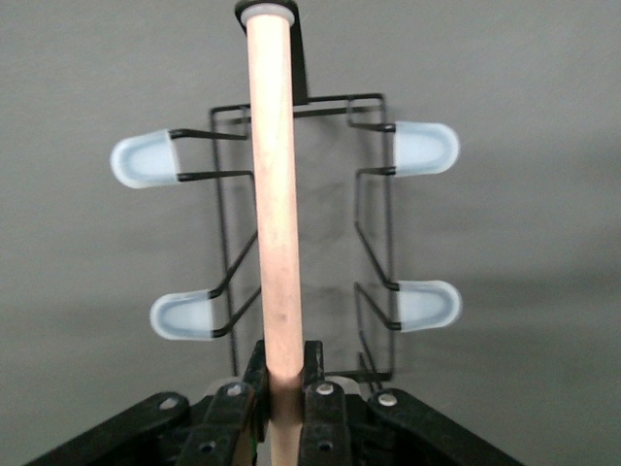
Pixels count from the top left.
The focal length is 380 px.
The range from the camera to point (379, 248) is 321 millimetres.
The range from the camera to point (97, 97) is 307 millimetres.
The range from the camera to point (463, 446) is 91 millimetres.
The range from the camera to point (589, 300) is 324 millimetres.
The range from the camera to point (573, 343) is 330 millimetres.
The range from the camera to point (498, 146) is 305 millimetres.
